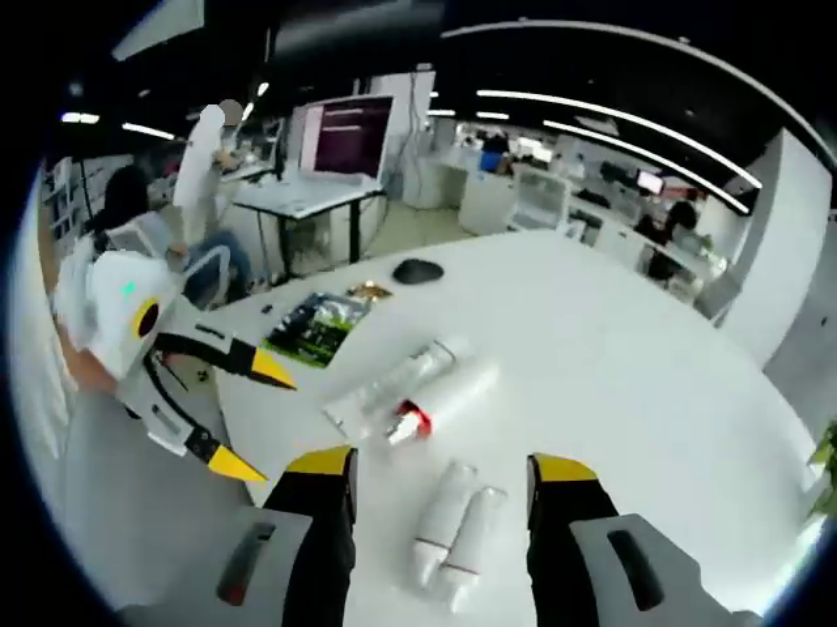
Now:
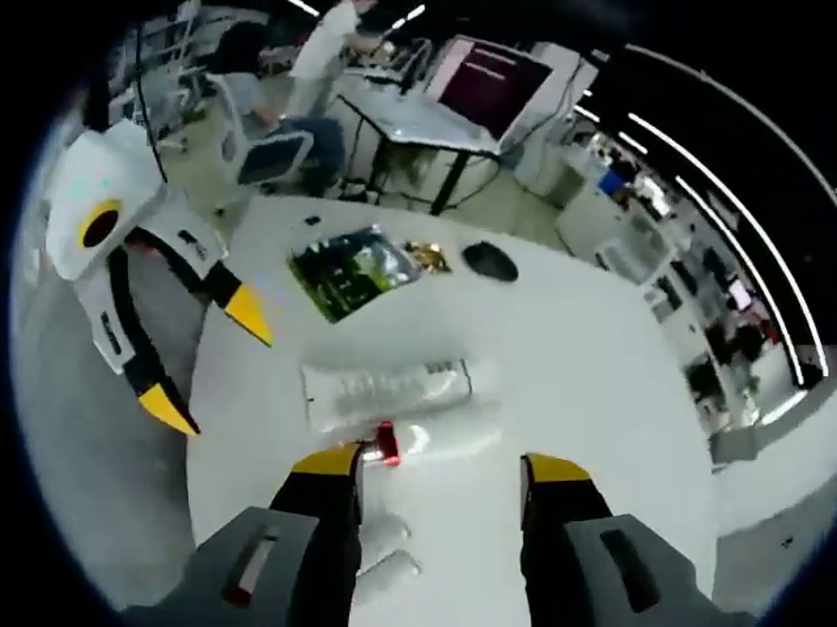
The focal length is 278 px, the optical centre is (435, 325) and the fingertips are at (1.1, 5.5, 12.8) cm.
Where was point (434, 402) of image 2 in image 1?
[429, 375]
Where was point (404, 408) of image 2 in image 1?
[410, 389]
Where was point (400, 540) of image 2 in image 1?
[467, 477]
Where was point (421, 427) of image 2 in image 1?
[430, 394]
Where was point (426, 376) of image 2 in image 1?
[413, 362]
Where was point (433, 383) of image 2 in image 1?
[421, 363]
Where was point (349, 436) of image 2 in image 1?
[383, 429]
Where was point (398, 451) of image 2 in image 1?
[426, 415]
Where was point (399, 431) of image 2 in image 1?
[416, 401]
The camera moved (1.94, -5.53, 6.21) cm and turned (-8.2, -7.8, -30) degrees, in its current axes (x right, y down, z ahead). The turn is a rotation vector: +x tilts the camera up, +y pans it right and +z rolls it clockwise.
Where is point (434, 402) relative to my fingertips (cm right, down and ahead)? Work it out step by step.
In image 1: (429, 375)
Lens distortion: small
With the camera's turn undone = (429, 375) rotated by (8.2, 7.8, 30) degrees = (451, 337)
Disparity in y = 337 - 402 = -65 px
Pixels from centre = 337 - 325 = 12 px
Depth = (focal length * move down - pixels from centre * move ahead) / disparity = (278 * (-5.53) - 12 * 6.21) / (-65) = (-1537.34 - 74.52) / (-65) = -1611.86 / (-65) = 24.8 cm
Right of the camera ≈ -0.1 cm
Down from the camera ≈ 7.1 cm
Offset = (right, down, depth) - fingertips = (-0.1, 7.1, 24.8) - (1.1, 5.5, 12.8) = (-1.2, 1.6, 12.0) cm
Would the fingertips close on that exact spot? no
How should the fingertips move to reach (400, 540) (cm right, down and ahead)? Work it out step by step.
In image 1: (467, 477)
Lens distortion: too large to triangulate
Depth ≈ 16.4 cm
Right of the camera ≈ -2.7 cm
Down from the camera ≈ 16.4 cm
Offset = (right, down, depth) - fingertips = (-2.7, 16.4, 16.4) - (1.1, 5.5, 12.8) = (-3.8, 10.9, 3.6) cm
Would the fingertips close on that exact spot? no
